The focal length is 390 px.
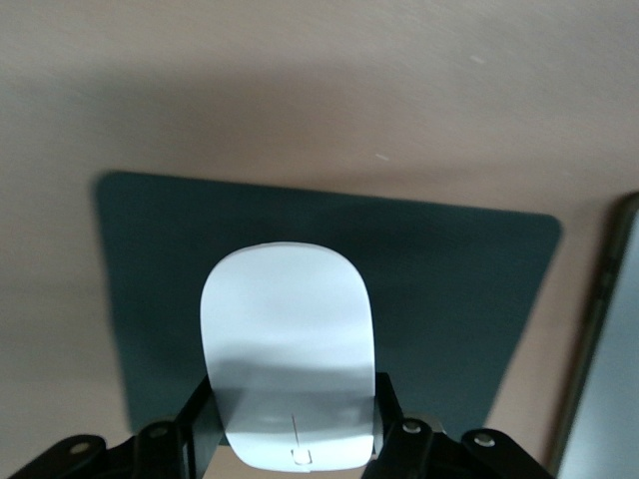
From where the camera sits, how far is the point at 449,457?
10.6 centimetres

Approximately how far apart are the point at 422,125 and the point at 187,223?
0.358ft

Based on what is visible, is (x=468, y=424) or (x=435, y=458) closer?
(x=435, y=458)

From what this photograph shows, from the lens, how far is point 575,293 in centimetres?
19.3

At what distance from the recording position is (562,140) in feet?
0.525

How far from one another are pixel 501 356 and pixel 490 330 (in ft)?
0.065

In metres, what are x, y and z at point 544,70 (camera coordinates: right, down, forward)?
(0.086, -0.067, 0.148)

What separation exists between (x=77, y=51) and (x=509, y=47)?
162 millimetres

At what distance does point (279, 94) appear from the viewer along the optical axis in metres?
0.150

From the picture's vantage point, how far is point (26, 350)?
0.200 m

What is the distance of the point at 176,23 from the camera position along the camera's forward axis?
0.139 metres

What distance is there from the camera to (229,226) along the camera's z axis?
0.173 meters

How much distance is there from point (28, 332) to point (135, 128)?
125mm

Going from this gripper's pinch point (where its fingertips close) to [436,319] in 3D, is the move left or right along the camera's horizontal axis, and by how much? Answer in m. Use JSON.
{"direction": "right", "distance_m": 0.068}

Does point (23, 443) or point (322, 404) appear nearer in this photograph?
point (322, 404)

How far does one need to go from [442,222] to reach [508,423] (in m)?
0.143

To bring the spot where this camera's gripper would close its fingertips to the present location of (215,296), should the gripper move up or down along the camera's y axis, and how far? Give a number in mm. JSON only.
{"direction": "up", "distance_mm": 45}

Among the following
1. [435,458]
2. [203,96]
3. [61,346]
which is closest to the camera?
[435,458]

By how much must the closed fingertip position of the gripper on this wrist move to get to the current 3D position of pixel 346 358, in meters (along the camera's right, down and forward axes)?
(0.019, -0.022, -0.029)

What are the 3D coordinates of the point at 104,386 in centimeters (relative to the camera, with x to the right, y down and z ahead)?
(-12.0, 7.9, 21.2)

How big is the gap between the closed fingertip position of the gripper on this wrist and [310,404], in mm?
23

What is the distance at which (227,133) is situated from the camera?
0.512 feet

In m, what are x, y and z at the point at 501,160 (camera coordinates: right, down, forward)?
(0.076, -0.035, 0.163)

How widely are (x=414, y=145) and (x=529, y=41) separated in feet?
0.182

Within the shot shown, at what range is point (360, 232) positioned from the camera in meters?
0.175

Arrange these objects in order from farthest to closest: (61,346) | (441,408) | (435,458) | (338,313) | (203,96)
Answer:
1. (441,408)
2. (61,346)
3. (203,96)
4. (338,313)
5. (435,458)

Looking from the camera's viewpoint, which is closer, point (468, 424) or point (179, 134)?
point (179, 134)
